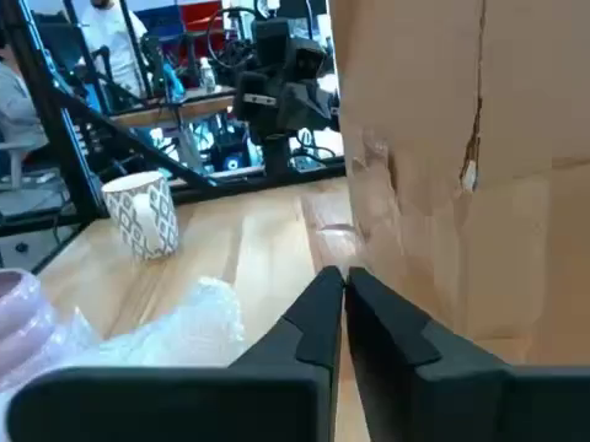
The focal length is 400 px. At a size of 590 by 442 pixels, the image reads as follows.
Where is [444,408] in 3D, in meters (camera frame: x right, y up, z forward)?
(0.017, -0.022, 0.045)

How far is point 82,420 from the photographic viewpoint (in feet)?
0.117

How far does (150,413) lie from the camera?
0.035 metres

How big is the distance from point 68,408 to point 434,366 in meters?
0.046

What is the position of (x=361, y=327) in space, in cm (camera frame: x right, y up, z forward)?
(1.4, -2.2, 8.2)

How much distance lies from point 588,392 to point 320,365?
3.4 centimetres

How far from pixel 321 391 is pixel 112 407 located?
0.061 ft

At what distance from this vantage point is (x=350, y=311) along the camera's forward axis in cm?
9.2

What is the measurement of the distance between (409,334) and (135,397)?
0.046 meters

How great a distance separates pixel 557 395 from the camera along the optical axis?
3.3cm

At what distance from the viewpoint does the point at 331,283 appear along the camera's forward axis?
9.2 cm

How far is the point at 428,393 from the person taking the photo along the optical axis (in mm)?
49

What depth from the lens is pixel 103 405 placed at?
3.5cm

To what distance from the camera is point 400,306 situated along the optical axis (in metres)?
0.078

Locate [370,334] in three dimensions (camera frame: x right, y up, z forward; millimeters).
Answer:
(15, -22, 76)

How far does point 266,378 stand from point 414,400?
0.095ft

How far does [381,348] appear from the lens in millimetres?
69
